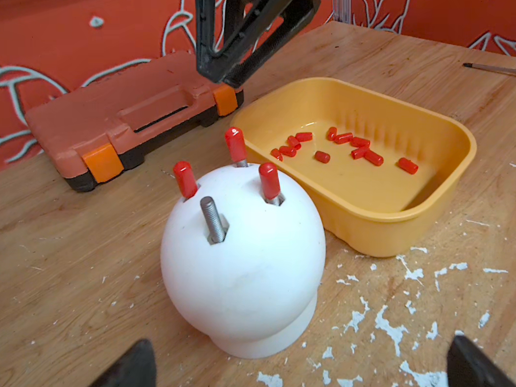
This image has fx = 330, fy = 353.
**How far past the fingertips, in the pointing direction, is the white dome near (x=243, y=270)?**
around 8.0 centimeters

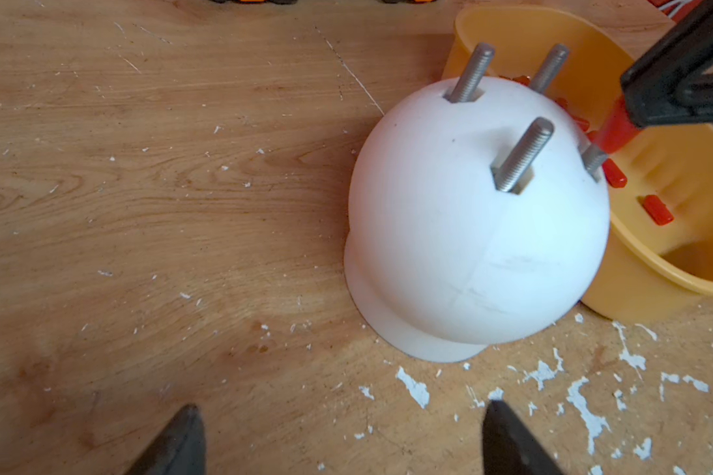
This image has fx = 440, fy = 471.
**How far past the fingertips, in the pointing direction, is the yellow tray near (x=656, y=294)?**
around 11.7 centimeters

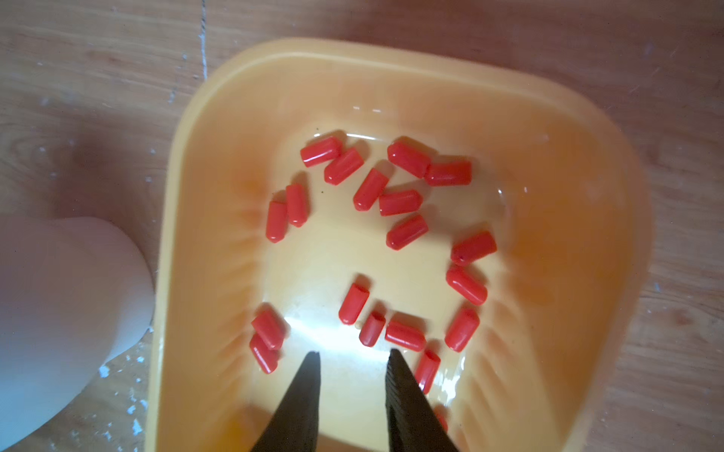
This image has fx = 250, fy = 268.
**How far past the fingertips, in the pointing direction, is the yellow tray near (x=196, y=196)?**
around 3.9 centimeters

